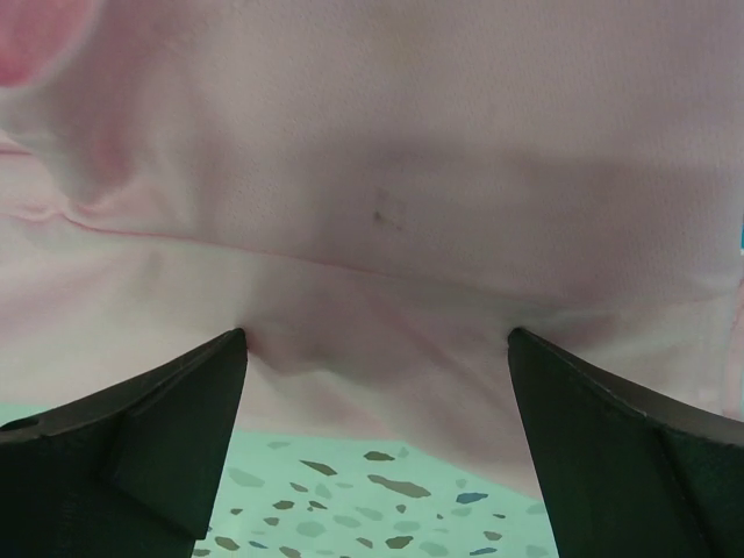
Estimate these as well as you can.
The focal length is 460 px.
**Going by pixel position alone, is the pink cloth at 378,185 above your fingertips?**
Yes.

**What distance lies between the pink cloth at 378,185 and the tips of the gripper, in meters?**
Close to 0.052 m.

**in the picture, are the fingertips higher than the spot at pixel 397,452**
Yes.

